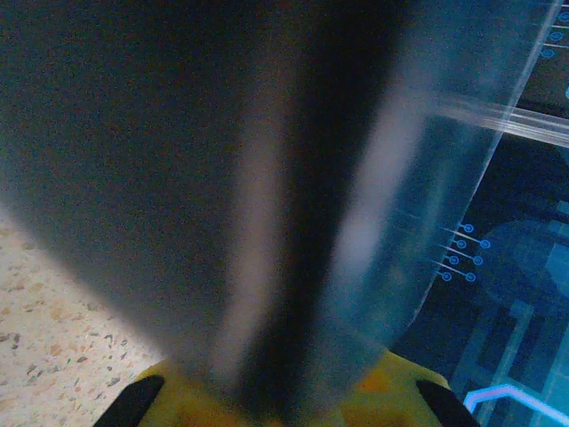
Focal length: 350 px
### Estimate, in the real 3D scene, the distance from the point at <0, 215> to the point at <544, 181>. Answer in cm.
85 centimeters

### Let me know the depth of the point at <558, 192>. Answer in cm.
Approximately 68 centimeters.

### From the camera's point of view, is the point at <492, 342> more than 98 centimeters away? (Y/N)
N.

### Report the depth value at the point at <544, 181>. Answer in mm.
Roughly 691 millimeters.

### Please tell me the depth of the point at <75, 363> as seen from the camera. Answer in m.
Around 0.10 meters.

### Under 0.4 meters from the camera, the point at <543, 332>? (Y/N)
N.

